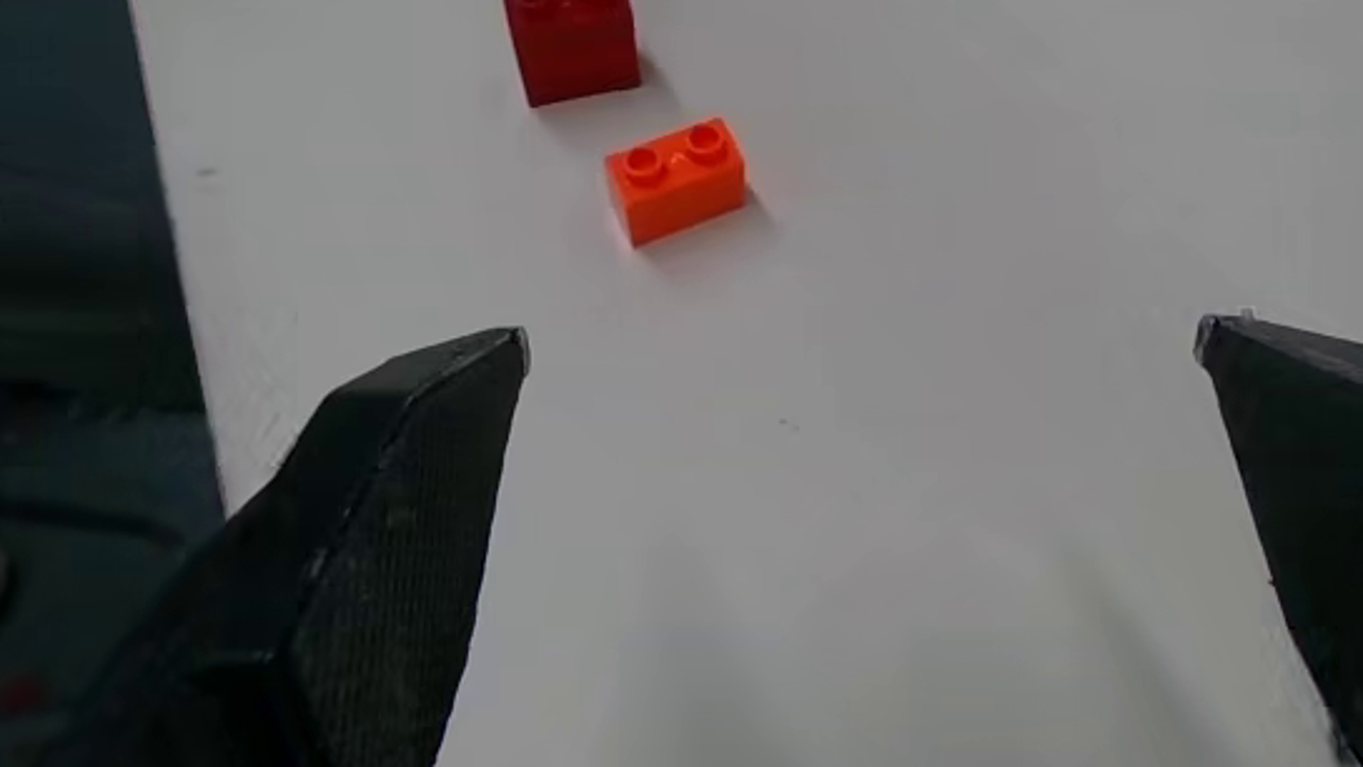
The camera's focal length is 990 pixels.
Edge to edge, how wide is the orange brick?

About 1 in

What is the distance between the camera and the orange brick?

About 9 in

